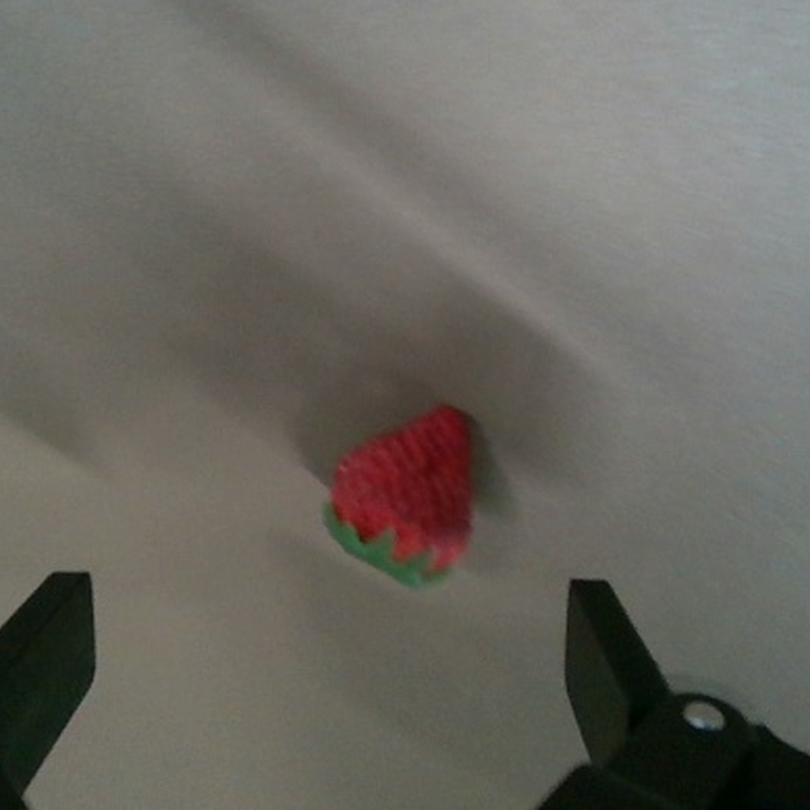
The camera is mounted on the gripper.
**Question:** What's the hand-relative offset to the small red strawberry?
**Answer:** Right: 1.4 cm, up: 2.8 cm and forward: 0.0 cm

